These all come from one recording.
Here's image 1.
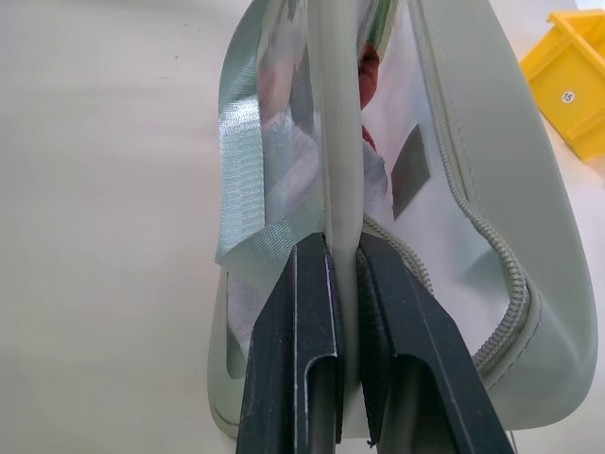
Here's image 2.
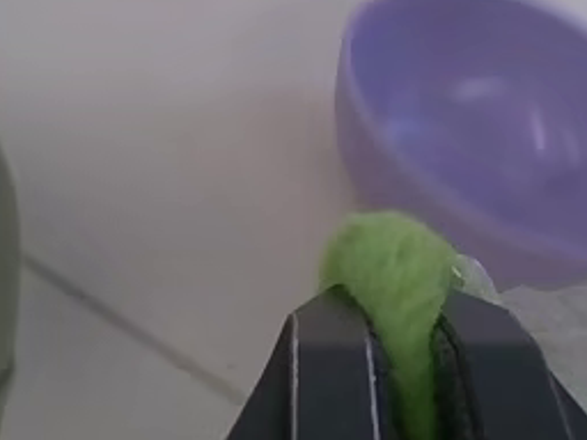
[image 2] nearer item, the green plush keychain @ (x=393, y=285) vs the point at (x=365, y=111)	The green plush keychain @ (x=393, y=285)
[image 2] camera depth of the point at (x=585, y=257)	33 cm
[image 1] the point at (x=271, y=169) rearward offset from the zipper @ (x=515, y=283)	8 cm
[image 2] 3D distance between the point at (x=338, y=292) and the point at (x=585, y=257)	27 cm
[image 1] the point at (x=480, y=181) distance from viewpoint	10 cm
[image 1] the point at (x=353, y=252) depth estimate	8 cm
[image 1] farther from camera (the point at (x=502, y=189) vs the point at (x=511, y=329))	The point at (x=502, y=189)
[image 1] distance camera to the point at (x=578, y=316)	9 cm
